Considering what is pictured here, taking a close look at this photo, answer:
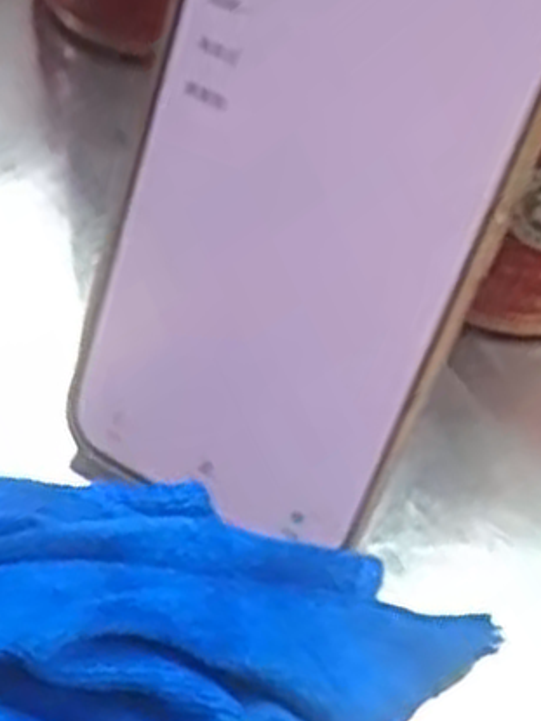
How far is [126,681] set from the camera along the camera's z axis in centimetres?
24.5

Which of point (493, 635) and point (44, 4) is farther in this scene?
point (44, 4)

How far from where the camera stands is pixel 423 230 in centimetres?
26.0

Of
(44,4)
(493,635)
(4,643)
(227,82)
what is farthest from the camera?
(44,4)

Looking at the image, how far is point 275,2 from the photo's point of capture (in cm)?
25.9

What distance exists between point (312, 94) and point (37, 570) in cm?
10.3

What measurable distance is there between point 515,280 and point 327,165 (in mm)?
78

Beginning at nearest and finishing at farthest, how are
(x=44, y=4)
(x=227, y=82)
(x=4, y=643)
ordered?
(x=4, y=643) → (x=227, y=82) → (x=44, y=4)

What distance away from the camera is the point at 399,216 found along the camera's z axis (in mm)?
263

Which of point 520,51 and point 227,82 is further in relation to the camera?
point 227,82

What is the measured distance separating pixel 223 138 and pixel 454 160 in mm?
47

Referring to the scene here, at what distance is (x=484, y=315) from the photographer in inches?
13.03

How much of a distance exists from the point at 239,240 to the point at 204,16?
4.4cm

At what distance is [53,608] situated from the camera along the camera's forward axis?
0.245 meters

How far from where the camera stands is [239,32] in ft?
0.864

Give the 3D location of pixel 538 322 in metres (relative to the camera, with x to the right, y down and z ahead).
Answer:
(0.066, -0.009, 0.340)

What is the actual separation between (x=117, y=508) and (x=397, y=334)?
68 mm

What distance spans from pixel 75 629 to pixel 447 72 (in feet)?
0.391

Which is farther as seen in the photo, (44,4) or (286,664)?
(44,4)

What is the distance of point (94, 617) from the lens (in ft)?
0.794

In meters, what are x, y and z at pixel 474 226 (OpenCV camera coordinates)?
(0.038, -0.024, 0.255)

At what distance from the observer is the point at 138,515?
0.279m

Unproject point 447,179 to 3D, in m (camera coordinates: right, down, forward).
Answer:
(0.033, -0.033, 0.255)
